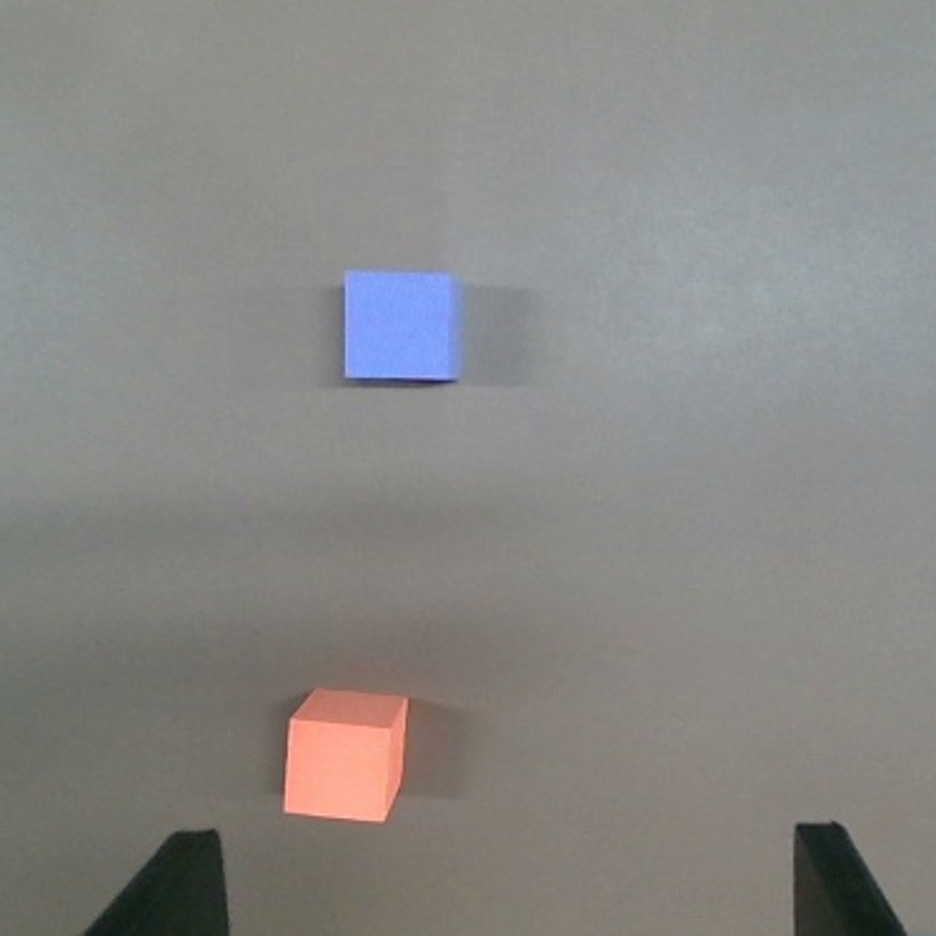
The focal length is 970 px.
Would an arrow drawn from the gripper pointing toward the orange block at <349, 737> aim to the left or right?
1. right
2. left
2.
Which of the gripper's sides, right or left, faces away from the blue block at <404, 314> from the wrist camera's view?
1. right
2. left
1.
